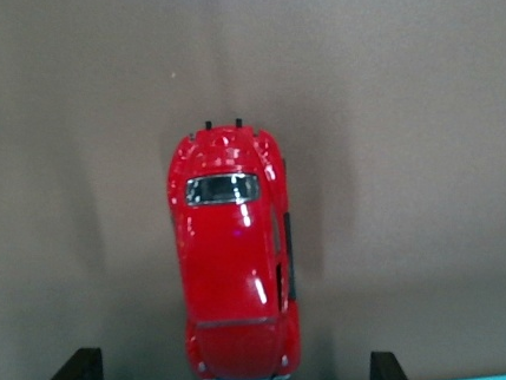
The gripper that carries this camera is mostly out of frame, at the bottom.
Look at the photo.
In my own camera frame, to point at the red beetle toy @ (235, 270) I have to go up.
